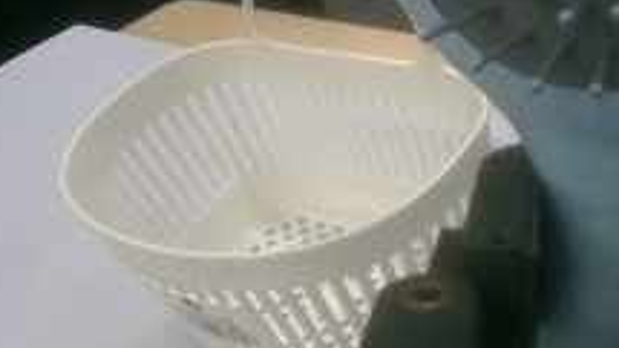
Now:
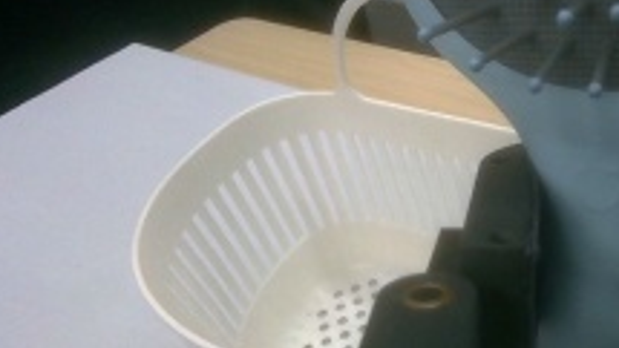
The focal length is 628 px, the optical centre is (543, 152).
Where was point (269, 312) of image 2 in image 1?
[203, 246]
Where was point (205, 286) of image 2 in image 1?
[137, 217]
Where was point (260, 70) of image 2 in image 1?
[202, 44]
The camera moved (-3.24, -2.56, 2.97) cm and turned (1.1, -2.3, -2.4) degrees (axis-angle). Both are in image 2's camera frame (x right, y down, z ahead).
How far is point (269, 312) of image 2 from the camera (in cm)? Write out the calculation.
In image 1: (203, 246)
Lens distortion: small
Without the rotation = (203, 246) rotated by (-1.1, 2.3, 2.4) degrees = (230, 243)
Disparity in y = 243 − 312 = -69 px
Pixels from centre = 243 − 152 = 91 px
Depth = (focal length × move down − pixels from centre × move ahead) ÷ disparity = (628 × (-2.56) − 91 × 2.97) ÷ (-69) = (-1607.68 − 270.27) ÷ (-69) = -1877.95 ÷ (-69) = 27.2 cm
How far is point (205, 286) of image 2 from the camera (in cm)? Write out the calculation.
In image 1: (137, 217)
Lens distortion: small
Without the rotation = (137, 217) rotated by (-1.1, 2.3, 2.4) degrees = (169, 211)
Disparity in y = 211 − 286 = -75 px
Pixels from centre = 211 − 152 = 59 px
Depth = (focal length × move down − pixels from centre × move ahead) ÷ disparity = (628 × (-2.56) − 59 × 2.97) ÷ (-75) = (-1607.68 − 175.23) ÷ (-75) = -1782.91 ÷ (-75) = 23.8 cm
